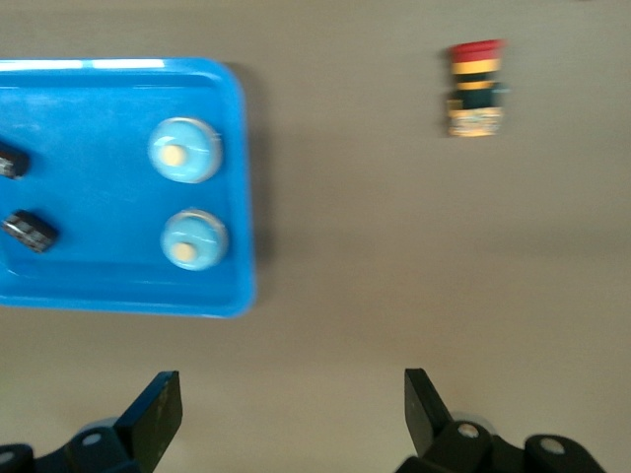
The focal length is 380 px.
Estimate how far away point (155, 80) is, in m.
0.359
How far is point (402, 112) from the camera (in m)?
0.358
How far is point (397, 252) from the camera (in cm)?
40.9
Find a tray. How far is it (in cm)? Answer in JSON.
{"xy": [109, 280], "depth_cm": 44.9}
